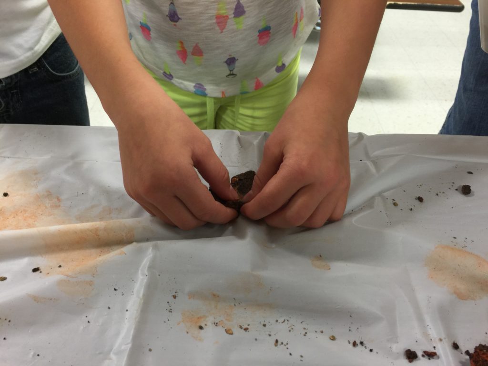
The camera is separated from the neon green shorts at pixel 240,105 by 21.8 in.
